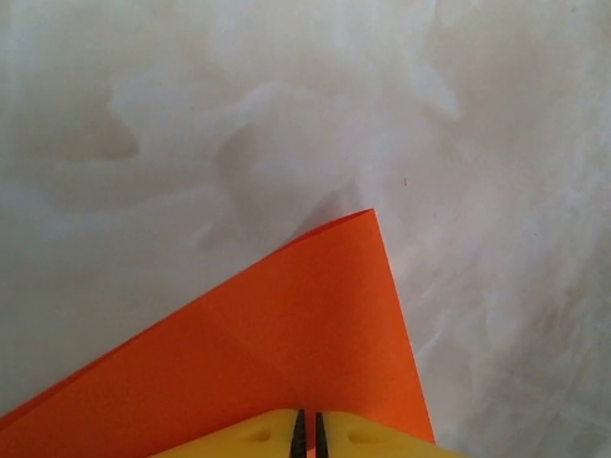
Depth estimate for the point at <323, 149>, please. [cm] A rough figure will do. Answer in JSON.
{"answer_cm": 9}
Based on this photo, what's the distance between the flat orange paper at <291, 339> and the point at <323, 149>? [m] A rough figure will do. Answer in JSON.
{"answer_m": 0.03}
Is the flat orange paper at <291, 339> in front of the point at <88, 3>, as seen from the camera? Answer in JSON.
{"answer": false}
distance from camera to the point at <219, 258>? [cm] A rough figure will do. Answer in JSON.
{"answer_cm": 8}
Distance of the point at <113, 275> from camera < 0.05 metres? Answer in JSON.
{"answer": false}
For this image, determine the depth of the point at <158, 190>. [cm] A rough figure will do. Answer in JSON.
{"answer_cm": 7}
